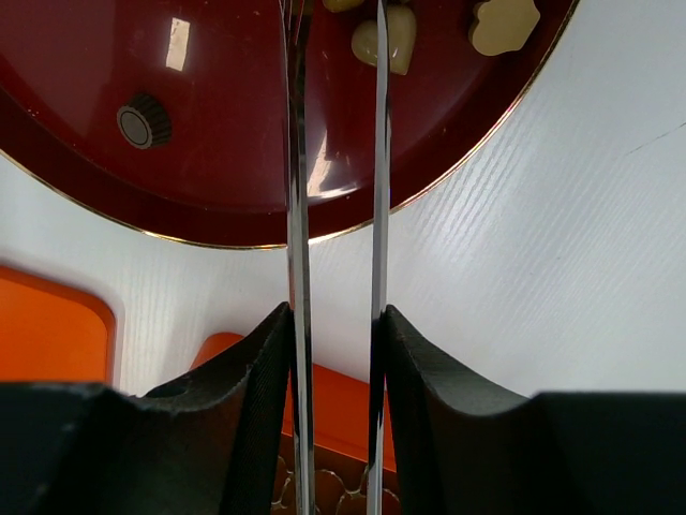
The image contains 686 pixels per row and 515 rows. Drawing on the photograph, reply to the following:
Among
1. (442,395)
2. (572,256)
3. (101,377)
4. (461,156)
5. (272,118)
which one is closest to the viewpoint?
(442,395)

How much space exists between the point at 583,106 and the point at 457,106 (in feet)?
0.197

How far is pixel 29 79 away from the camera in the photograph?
0.206 meters

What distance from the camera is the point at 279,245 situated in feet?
0.717

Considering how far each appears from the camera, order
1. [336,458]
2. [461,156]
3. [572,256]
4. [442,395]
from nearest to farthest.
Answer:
1. [442,395]
2. [461,156]
3. [572,256]
4. [336,458]

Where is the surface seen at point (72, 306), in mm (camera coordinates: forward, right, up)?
(275, -180, -33)

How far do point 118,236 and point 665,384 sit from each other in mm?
366

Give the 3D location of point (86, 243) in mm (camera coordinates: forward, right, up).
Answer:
(258, -160, 9)

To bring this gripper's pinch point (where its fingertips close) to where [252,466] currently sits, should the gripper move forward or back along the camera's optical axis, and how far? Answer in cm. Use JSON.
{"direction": "back", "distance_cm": 7.7}

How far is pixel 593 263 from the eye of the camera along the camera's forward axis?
0.237 meters

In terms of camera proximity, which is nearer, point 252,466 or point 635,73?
point 252,466

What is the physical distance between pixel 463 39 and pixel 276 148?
0.100 metres

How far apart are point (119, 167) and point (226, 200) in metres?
0.060

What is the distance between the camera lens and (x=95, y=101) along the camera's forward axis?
0.209 m

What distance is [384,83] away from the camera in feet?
0.617

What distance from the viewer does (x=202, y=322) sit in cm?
28.3

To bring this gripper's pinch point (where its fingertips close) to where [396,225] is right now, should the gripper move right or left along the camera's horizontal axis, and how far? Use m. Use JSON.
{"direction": "right", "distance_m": 0.031}

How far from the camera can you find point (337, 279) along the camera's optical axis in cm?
25.6

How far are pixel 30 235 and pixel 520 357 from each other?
32.2 centimetres

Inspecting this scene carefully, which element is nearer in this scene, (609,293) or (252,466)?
(252,466)

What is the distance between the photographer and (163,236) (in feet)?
0.720

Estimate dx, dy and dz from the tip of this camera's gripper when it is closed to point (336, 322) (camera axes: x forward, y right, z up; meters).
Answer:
(0.124, -0.003, -0.024)

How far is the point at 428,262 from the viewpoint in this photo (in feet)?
0.803

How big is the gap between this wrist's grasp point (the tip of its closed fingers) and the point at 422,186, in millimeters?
79

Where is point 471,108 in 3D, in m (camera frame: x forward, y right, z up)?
(0.190, 0.058, 0.067)

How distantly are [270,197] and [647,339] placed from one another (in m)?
0.247
